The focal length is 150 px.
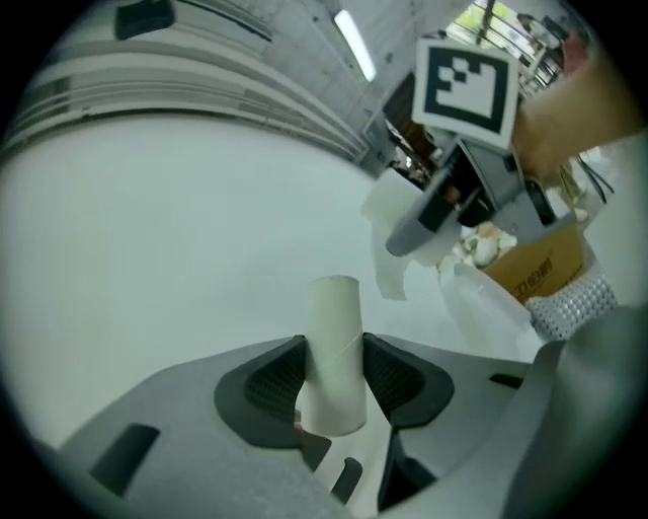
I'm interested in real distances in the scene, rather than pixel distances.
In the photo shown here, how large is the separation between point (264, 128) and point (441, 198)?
172.7 centimetres

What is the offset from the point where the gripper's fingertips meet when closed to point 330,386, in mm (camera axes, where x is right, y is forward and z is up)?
(-5, -19, -38)

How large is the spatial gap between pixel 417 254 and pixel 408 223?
4.3 cm

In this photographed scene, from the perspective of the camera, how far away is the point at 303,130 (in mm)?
1482

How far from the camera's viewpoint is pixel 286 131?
1.369 m

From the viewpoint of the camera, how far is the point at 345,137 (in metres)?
2.175

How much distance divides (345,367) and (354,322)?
33mm

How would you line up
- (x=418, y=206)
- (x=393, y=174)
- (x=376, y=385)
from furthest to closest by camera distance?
1. (x=393, y=174)
2. (x=418, y=206)
3. (x=376, y=385)

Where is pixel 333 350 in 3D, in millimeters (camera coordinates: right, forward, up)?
(5, 98, -64)

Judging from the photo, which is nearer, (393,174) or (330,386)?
(330,386)

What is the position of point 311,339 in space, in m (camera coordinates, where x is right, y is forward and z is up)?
(-0.011, 0.103, -0.059)

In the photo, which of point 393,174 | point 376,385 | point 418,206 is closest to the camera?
point 376,385

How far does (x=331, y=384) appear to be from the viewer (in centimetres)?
9.1

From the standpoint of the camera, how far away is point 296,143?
131.6 centimetres

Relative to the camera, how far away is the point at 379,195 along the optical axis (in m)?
0.153

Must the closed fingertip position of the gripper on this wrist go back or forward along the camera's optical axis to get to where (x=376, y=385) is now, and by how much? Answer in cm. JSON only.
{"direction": "back", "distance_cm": 2.6}

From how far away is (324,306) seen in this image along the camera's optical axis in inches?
4.19

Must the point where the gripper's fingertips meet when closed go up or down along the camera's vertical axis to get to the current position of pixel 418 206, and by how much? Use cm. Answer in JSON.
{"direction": "up", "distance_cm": 9.8}

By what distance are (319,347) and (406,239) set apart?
11.7 cm

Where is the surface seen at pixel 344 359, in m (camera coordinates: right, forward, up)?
(0.013, 0.096, -0.071)

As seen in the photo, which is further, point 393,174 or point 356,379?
point 393,174

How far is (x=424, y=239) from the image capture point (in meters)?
0.122

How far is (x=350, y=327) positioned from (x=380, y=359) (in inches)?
1.15

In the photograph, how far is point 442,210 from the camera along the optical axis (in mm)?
101

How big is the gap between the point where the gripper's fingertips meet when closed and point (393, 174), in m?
0.166

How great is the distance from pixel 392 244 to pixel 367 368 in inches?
4.45

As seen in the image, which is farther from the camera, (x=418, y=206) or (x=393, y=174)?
(x=393, y=174)
